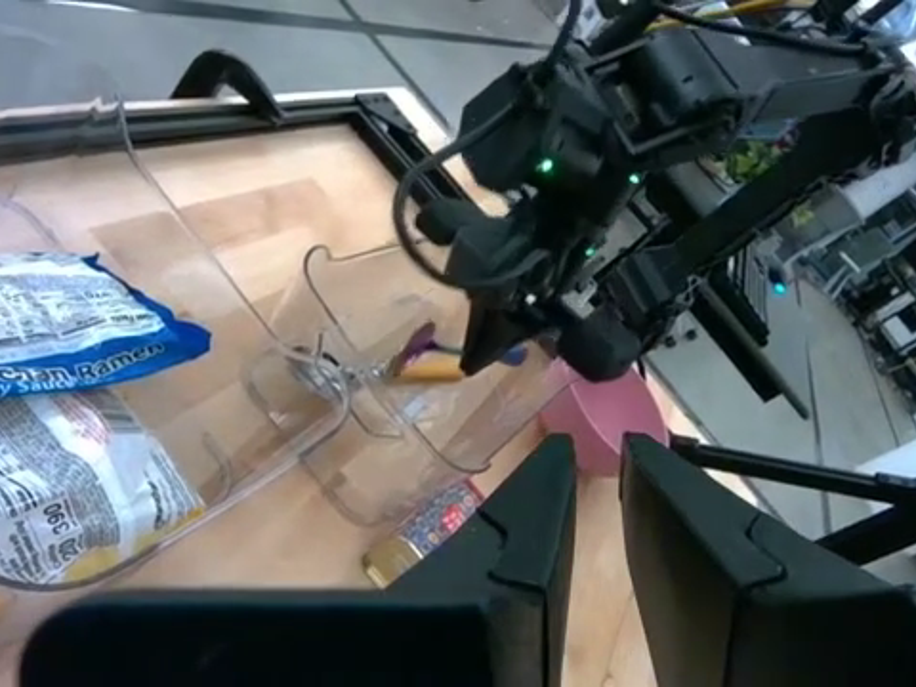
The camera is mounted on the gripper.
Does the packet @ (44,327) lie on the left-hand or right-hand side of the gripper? Left.
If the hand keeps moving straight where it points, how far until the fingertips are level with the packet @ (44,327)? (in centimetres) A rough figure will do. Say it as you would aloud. Sixteen centimetres.
